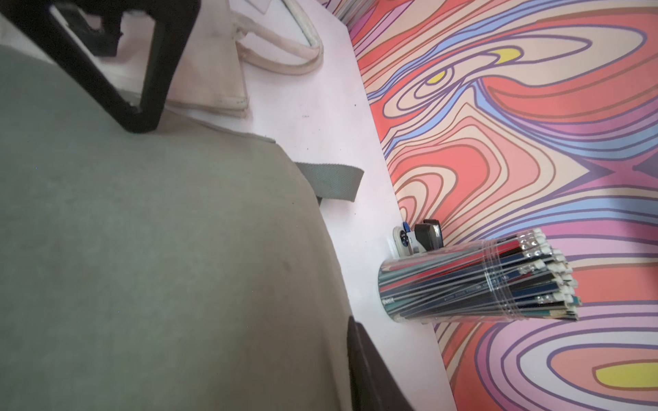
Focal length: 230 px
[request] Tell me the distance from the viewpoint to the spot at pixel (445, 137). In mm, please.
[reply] 433
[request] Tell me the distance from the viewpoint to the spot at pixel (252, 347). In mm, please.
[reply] 135
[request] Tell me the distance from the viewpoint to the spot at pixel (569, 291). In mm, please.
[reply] 207
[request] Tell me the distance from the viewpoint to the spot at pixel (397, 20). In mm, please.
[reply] 505
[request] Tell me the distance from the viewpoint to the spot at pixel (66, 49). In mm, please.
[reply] 91
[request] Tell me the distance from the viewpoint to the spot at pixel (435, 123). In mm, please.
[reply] 444
